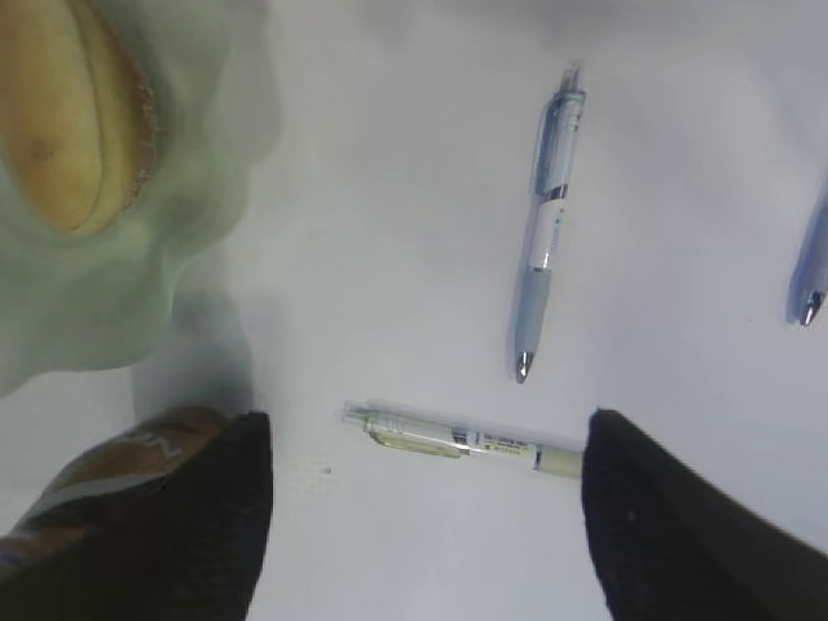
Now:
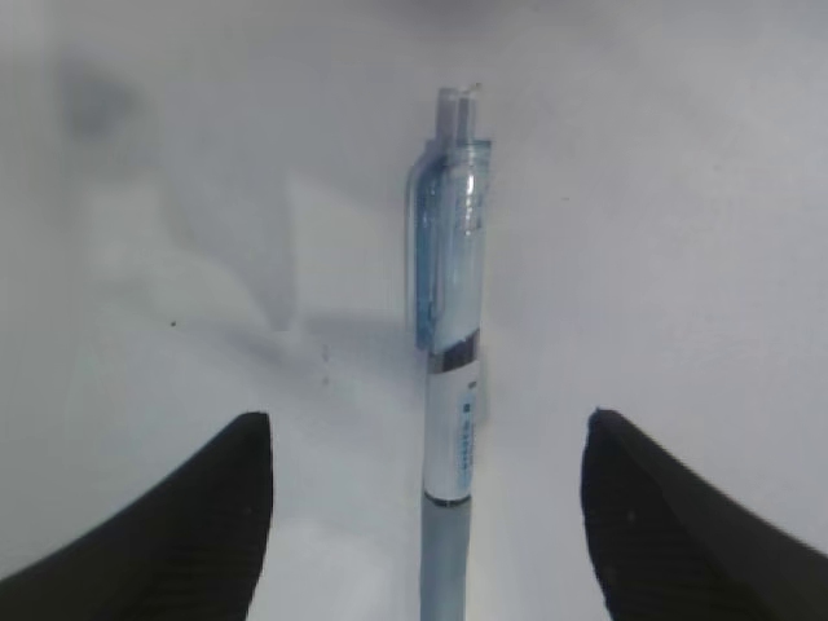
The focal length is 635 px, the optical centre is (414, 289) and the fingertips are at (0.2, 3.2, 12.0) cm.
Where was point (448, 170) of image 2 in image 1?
[564, 102]
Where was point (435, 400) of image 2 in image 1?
[541, 216]
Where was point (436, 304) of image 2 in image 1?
[549, 167]
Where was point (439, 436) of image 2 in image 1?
[541, 233]
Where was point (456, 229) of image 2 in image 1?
[565, 128]
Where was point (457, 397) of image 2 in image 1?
[553, 215]
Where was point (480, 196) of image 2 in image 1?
[578, 115]
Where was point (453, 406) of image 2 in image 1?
[550, 219]
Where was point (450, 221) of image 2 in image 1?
[563, 125]
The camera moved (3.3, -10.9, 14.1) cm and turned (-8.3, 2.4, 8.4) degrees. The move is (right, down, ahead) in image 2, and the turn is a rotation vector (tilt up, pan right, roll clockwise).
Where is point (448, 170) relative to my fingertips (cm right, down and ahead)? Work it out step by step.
In image 1: (564, 102)
Lens distortion: small
Corrected for the turn = (564, 102) rotated by (8.3, -2.4, -8.4) degrees = (507, -20)
Disparity in y = -20 - 170 = -190 px
Pixels from centre = -20 - 289 = -309 px
Depth = (focal length * move down - pixels from centre * move ahead) / disparity = (635 * (-10.9) - (-309) * 14.1) / (-190) = (-6921.5 - (-4356.9)) / (-190) = -2564.6 / (-190) = 13.5 cm
Right of the camera = (x - centre x) * depth / focal length = (448 - 414) * 13.5 / 635 = 0.7 cm
Down from the camera = (y - centre y) * depth / focal length = (170 - 289) * 13.5 / 635 = -2.5 cm
Offset = (right, down, depth) - fingertips = (0.7, -2.5, 13.5) - (0.2, 3.2, 12.0) = (0.5, -5.7, 1.5) cm
Would closing now pinch that exact spot? no
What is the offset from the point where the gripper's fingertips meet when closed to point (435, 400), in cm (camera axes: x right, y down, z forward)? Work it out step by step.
In image 1: (541, 216)
Lens distortion: small
Corrected for the turn = (541, 216) rotated by (8.3, -2.4, -8.4) degrees = (498, 105)
Disparity in y = 105 - 400 = -295 px
Pixels from centre = 105 - 289 = -184 px
Depth = (focal length * move down - pixels from centre * move ahead) / disparity = (635 * (-10.9) - (-184) * 14.1) / (-295) = (-6921.5 - (-2594.4)) / (-295) = -4327.1 / (-295) = 14.7 cm
Right of the camera = (x - centre x) * depth / focal length = (435 - 414) * 14.7 / 635 = 0.5 cm
Down from the camera = (y - centre y) * depth / focal length = (400 - 289) * 14.7 / 635 = 2.6 cm
Offset = (right, down, depth) - fingertips = (0.5, 2.6, 14.7) - (0.2, 3.2, 12.0) = (0.3, -0.6, 2.7) cm
Would closing now pinch that exact spot? no
